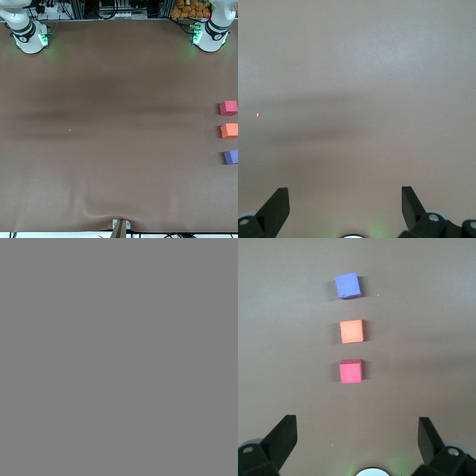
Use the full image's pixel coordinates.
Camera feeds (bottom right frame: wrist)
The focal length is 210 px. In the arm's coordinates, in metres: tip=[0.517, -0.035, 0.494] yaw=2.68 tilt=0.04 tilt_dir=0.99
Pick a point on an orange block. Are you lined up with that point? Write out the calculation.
Orange block: at (351, 331)
Where the gripper would land: (369, 349)
Error right in the image ≈ -0.047 m
Error up in the image ≈ 0.060 m
Image right, in the arm's axes = (cos(yaw), sin(yaw)) = (cos(2.68), sin(2.68)) = (-0.895, 0.445)
Image up, in the arm's axes = (-sin(yaw), cos(yaw)) = (-0.445, -0.895)
Move = error right × image right + error up × image up = -0.047 × (-0.895, 0.445) + 0.060 × (-0.445, -0.895) = (0.015, -0.075) m
New position = tip + move = (0.517, -0.035) + (0.015, -0.075) = (0.532, -0.110) m
Length of the move = √(0.015² + (-0.075)²) = 0.076 m
Lined up (within 0.02 m)? 0.076 ≥ 0.02, so no
